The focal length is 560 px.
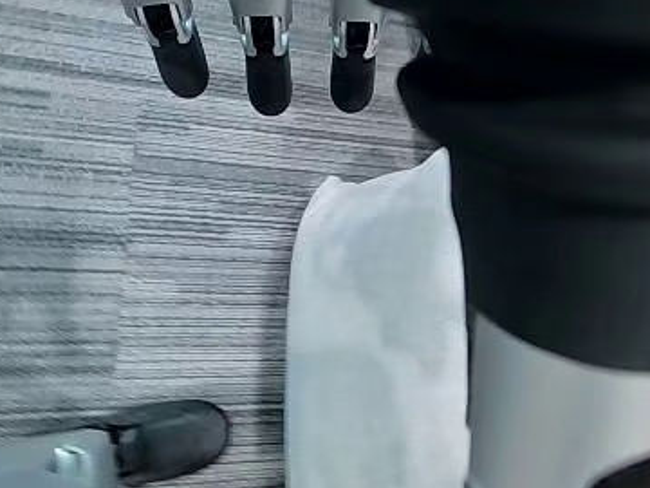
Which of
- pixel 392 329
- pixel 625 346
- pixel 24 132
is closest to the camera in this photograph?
pixel 625 346

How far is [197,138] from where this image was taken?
0.641 metres

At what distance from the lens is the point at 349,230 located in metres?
0.544

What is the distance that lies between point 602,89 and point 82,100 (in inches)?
25.29

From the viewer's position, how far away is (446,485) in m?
0.369

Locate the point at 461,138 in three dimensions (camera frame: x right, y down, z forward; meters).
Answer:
(0.015, -0.012, 0.063)

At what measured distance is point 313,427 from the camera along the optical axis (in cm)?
53.5

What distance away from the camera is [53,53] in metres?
0.610

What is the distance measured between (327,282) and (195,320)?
15.1 cm

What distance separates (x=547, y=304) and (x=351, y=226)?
47.9cm

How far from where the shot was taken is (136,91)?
629 millimetres

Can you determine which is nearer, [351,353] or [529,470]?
[529,470]

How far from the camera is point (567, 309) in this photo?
0.204ft

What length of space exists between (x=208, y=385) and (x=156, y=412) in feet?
0.191

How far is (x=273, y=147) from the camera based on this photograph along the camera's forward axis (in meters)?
0.667

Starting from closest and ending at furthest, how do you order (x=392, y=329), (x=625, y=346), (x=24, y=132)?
1. (x=625, y=346)
2. (x=392, y=329)
3. (x=24, y=132)

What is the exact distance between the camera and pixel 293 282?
600 millimetres

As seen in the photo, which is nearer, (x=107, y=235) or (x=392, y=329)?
(x=392, y=329)

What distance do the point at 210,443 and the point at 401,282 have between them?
26.2 cm

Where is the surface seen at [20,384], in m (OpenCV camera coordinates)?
(-0.289, 0.133, 0.529)

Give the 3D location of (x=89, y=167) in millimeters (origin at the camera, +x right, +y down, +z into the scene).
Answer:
(-251, -82, 592)

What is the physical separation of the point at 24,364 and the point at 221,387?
190 mm

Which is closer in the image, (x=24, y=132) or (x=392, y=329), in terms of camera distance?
(x=392, y=329)
